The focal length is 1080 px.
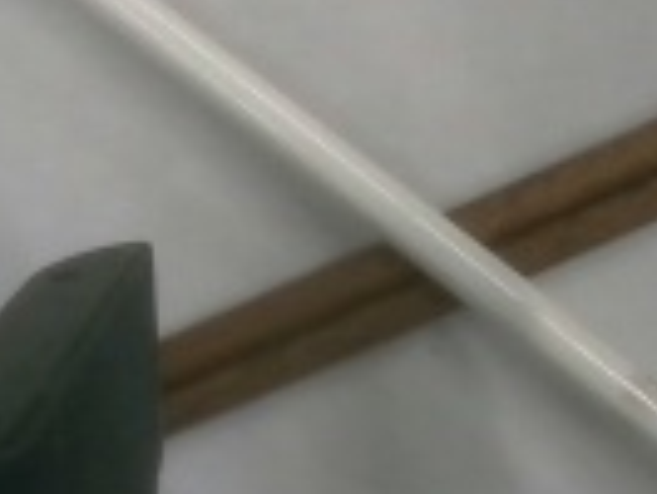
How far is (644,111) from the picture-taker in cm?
15.7

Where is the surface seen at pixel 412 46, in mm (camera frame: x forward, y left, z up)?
(151, -12, 28)

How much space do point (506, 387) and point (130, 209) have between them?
0.057 meters

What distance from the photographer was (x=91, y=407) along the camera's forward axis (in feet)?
0.267

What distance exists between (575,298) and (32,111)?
0.259ft

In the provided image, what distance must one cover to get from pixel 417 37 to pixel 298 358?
48 millimetres

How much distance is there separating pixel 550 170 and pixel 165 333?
5.9 cm

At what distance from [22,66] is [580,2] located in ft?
0.260

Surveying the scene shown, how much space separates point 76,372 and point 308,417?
70 mm

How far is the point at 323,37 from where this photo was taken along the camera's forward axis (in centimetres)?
14.9

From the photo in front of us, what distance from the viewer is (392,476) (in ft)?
0.482

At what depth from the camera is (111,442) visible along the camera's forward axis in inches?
3.36

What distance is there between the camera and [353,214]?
148mm

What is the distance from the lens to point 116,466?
3.39 inches

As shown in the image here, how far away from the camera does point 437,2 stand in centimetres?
15.2

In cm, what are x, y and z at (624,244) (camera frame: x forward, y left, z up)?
(15.6, -4.3, 0.0)

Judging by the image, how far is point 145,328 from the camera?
9.5cm

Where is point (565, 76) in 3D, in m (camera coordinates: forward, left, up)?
(0.155, -0.035, 0.025)
